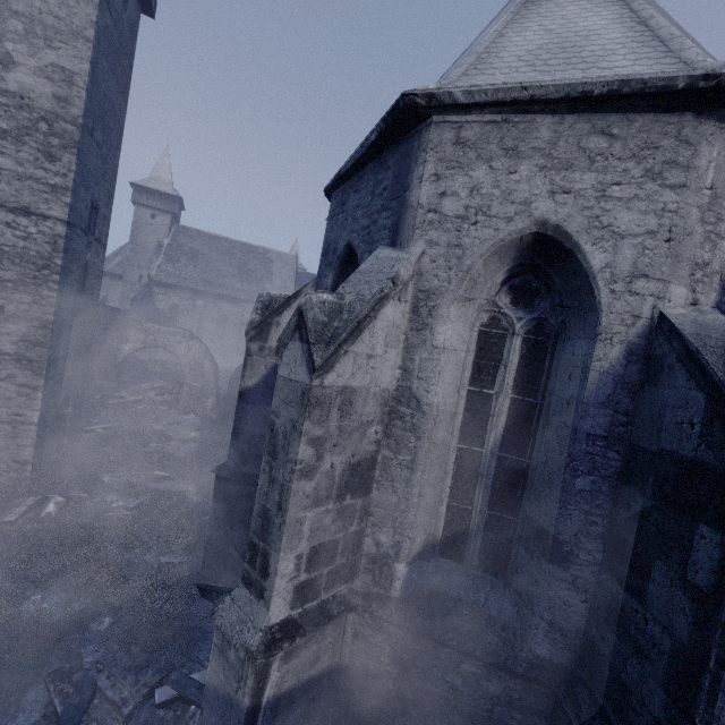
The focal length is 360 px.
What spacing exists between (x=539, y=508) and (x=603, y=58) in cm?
468

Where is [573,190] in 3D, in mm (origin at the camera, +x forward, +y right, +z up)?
(3328, 1940, 1576)

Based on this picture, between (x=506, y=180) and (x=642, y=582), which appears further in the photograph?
(x=506, y=180)

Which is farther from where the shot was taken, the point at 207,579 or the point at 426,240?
the point at 207,579

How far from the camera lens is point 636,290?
10.5 feet

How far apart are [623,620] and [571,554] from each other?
1.79 ft

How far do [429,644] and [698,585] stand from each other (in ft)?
7.85

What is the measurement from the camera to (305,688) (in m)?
3.62

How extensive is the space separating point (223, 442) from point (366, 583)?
38.1 ft

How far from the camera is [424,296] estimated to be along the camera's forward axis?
3.74 metres

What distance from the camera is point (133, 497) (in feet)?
30.2

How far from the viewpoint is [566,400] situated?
3.49 metres

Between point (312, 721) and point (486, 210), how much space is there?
5569mm

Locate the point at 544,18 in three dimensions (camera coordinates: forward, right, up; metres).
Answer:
(4.58, 2.30, 4.35)

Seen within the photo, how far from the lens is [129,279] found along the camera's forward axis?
34.1 metres

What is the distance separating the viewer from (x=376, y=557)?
155 inches

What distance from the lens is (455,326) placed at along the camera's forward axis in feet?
12.3

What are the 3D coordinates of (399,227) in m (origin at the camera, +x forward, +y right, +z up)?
(3.99, 0.41, 1.49)

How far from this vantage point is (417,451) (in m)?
3.78

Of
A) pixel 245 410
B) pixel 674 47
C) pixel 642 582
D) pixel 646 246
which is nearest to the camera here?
pixel 642 582

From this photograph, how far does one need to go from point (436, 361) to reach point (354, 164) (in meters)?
3.25

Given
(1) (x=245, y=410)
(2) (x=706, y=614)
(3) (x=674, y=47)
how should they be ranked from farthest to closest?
1. (1) (x=245, y=410)
2. (3) (x=674, y=47)
3. (2) (x=706, y=614)
